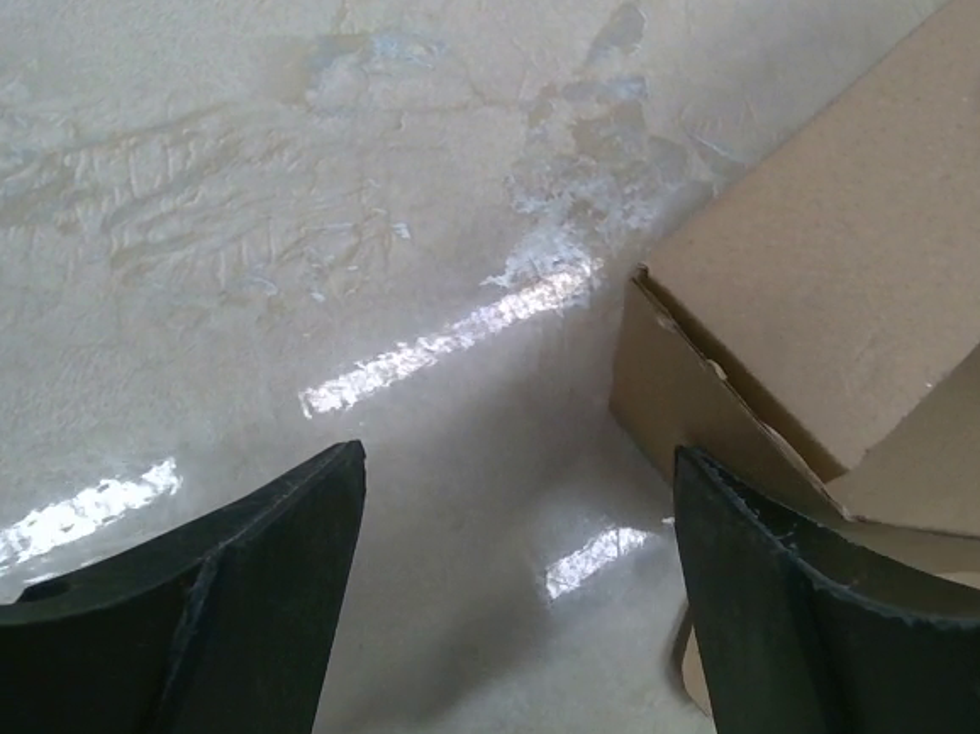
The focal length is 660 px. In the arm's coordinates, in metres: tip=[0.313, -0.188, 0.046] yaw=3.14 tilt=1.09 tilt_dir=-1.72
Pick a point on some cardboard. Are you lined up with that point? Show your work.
Cardboard: at (860, 329)
Spot straight below the gripper: (483, 468)
Gap right in the picture ≈ 0.045 m
Gap up in the picture ≈ 0.019 m
Picture right, in the arm's axes = (cos(yaw), sin(yaw)) = (cos(3.14), sin(3.14)) = (-1.000, 0.002)
Picture up, in the arm's axes = (-sin(yaw), cos(yaw)) = (-0.002, -1.000)
Move = gap right × picture right + gap up × picture up = 0.045 × (-1.000, 0.002) + 0.019 × (-0.002, -1.000) = (-0.045, -0.019) m
Target = tip + move = (0.313, -0.188) + (-0.045, -0.019) = (0.268, -0.207) m
Length of the move = √((-0.045)² + (-0.019)²) = 0.049 m
Lined up (within 0.02 m)? 0.049 ≥ 0.02, so no
